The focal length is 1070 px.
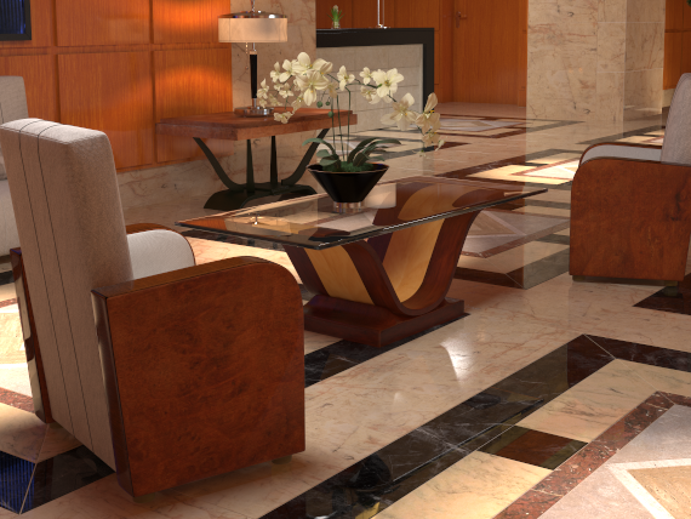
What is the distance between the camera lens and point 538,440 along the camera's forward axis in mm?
3219

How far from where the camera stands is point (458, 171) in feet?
28.9

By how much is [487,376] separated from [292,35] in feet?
16.7

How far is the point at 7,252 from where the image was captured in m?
5.49

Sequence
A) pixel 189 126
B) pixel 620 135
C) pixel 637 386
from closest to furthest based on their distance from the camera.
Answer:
pixel 637 386 → pixel 189 126 → pixel 620 135

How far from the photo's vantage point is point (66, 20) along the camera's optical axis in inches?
255

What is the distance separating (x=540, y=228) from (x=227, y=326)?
3884 millimetres

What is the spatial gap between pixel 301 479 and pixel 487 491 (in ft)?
1.64

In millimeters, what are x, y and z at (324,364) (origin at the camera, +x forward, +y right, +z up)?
(3926, -77, -377)

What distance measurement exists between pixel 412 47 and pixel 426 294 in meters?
8.58

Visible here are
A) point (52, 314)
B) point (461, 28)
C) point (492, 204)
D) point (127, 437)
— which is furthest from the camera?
point (461, 28)

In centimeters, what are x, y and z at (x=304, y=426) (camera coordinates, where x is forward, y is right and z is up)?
(302, -11, -46)

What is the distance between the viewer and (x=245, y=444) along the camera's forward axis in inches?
115

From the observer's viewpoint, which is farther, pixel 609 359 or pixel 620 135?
pixel 620 135

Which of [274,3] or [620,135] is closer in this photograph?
[274,3]

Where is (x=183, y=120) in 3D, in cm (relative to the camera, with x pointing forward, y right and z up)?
(686, -104, 89)

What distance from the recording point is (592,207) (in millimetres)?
4974

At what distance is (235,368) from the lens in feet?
9.37

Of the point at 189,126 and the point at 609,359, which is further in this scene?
the point at 189,126

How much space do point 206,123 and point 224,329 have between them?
410cm

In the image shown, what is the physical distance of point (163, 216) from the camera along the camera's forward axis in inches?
270

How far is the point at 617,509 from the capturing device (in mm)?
2778

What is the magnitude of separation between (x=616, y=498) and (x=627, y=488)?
0.08 metres
